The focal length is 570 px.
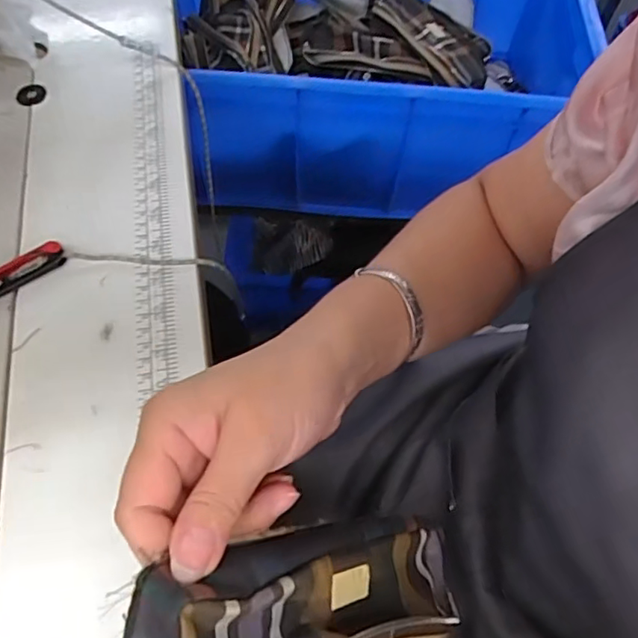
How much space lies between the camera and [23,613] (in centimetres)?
27.6

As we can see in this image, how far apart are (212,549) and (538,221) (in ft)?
0.899

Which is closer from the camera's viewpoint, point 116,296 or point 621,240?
point 621,240

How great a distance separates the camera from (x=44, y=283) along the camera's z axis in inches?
14.05

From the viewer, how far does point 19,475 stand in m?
0.305

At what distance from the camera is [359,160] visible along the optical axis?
0.638 meters

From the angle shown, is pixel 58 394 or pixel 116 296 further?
pixel 116 296

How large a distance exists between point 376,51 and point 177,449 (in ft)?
1.846

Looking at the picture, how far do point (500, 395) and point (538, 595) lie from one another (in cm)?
14.3

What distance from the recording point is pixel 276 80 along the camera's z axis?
542 millimetres

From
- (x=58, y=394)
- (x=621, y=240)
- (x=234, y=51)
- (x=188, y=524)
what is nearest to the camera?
(x=188, y=524)

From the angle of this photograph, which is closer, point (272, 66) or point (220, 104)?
point (220, 104)

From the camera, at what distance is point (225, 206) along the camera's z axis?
27.79 inches

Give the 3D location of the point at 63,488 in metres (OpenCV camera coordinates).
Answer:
(-0.133, 0.089, 0.302)

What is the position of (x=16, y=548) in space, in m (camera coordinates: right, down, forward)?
(-0.150, 0.114, 0.287)

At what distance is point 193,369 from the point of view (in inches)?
13.10

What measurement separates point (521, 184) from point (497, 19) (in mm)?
517

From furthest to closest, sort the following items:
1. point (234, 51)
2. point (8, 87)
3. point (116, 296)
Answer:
point (234, 51) > point (8, 87) > point (116, 296)

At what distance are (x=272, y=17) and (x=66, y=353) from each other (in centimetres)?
55.8

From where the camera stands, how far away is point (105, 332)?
0.345 m

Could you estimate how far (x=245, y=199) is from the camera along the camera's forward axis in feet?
2.259

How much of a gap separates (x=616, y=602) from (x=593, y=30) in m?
0.590

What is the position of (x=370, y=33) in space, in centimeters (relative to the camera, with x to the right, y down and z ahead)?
(6.0, -33.8, 67.4)
